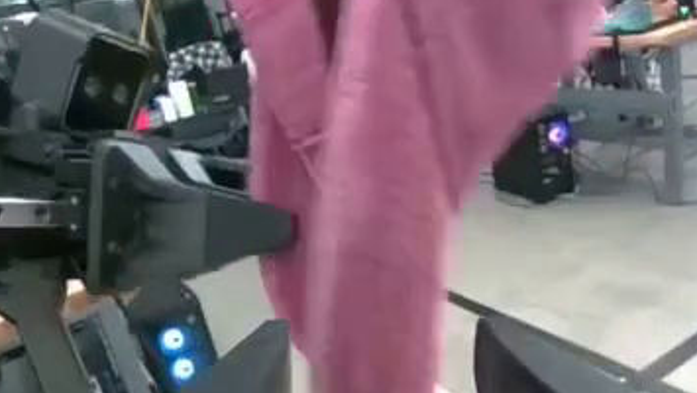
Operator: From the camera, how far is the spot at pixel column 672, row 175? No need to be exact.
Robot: Approx. 3.5 metres.
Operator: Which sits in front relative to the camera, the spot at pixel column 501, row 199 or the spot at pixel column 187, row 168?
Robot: The spot at pixel column 187, row 168.
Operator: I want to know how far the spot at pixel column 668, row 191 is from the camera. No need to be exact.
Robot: Approx. 3.5 metres.
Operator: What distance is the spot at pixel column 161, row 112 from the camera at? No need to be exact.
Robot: Approx. 4.9 metres.
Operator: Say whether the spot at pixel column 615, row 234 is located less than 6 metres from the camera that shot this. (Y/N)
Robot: Y.
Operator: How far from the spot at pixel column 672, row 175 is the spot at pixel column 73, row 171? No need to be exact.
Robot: Approx. 3.7 metres.
